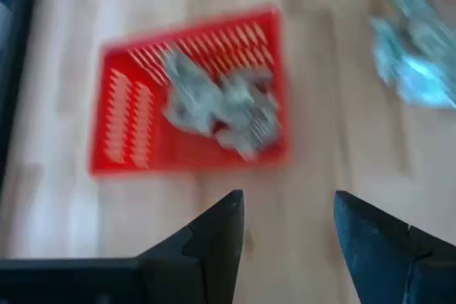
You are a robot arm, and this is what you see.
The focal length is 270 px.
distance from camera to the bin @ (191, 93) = 9 in.
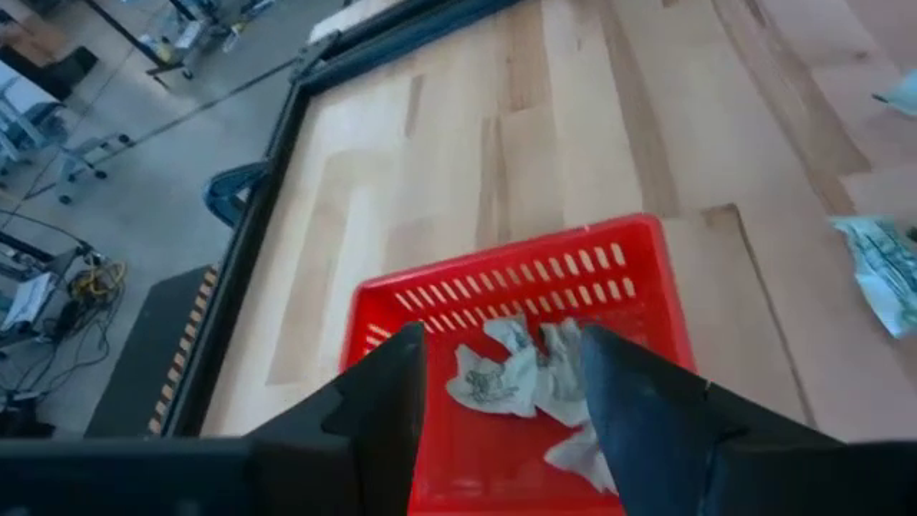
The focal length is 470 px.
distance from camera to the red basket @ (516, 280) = 9 in.
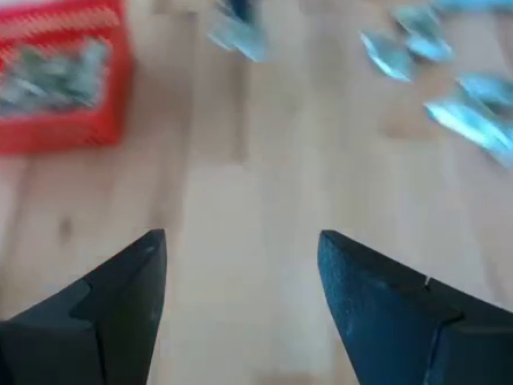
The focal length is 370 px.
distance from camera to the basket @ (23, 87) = 11 in.
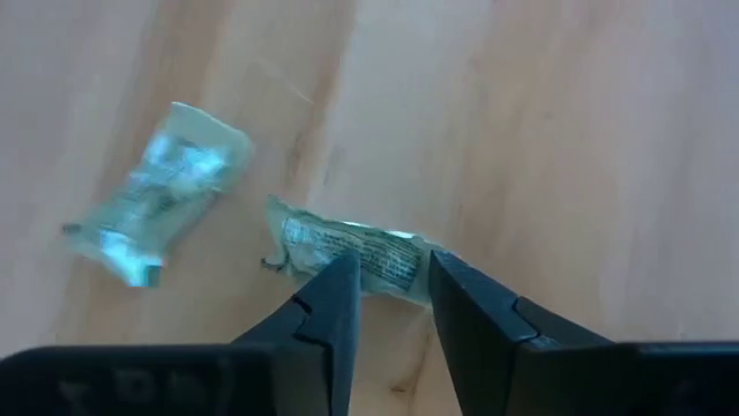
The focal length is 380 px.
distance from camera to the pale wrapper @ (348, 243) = 4 in.
